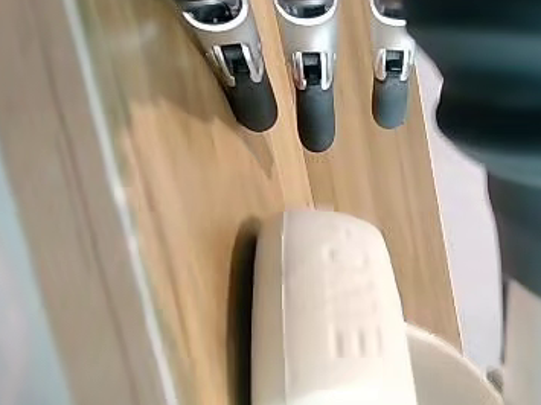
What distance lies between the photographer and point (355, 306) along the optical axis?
89 millimetres

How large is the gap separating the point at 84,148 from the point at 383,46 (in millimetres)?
96

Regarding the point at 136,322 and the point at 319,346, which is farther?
the point at 319,346

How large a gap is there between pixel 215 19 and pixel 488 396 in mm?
130

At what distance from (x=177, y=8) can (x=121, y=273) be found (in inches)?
2.16

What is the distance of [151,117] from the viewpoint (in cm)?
6.5

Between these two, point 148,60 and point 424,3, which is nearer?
point 424,3

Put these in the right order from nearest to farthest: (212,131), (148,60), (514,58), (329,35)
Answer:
(514,58), (148,60), (212,131), (329,35)

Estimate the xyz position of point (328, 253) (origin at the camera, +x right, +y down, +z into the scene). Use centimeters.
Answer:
(1.3, 1.1, 10.0)

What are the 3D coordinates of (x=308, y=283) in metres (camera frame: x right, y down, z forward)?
(0.008, 0.016, 0.092)

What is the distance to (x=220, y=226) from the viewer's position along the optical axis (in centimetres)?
8.4

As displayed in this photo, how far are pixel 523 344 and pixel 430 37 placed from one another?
48 millimetres

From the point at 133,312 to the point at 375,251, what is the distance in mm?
65

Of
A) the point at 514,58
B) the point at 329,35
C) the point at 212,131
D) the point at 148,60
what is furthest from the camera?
the point at 329,35

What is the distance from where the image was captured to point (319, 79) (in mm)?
134

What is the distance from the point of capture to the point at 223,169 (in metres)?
0.092

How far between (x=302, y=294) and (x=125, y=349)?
0.039 m

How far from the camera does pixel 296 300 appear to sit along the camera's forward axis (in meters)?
0.088

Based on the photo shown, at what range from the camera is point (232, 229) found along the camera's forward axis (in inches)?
3.60

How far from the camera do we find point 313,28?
11.2cm

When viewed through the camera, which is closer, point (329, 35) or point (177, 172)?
point (177, 172)

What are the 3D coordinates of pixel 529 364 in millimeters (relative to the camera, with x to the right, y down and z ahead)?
(39, 25, 65)

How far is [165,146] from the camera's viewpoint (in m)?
0.068
